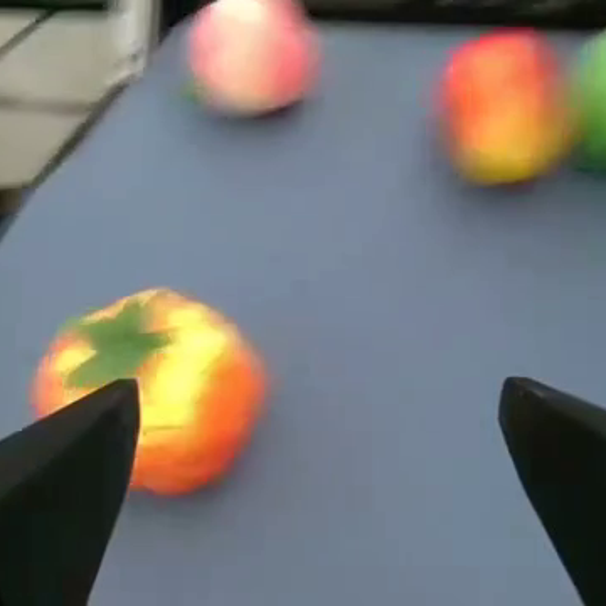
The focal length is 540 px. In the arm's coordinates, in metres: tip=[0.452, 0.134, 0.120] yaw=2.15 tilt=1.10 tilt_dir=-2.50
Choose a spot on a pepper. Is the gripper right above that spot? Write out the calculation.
Pepper: pixel (154, 388)
Where the gripper would land: (339, 579)
Offset right in the image ≈ -0.056 m
Offset up in the image ≈ 0.042 m
Image right, in the arm's axes = (cos(yaw), sin(yaw)) = (cos(2.15), sin(2.15)) = (-0.547, 0.837)
Image up, in the arm's axes = (-sin(yaw), cos(yaw)) = (-0.837, -0.547)
Move = offset right · image right + offset up · image up = -0.056 · (-0.547, 0.837) + 0.042 · (-0.837, -0.547) = (-0.005, -0.070) m
Goal = tip + move = (0.452, 0.134) + (-0.005, -0.070) = (0.447, 0.064) m
Distance to move = √((-0.005)² + (-0.070)²) = 0.070 m
Lined up (within 0.02 m)? 0.070 ≥ 0.02, so no
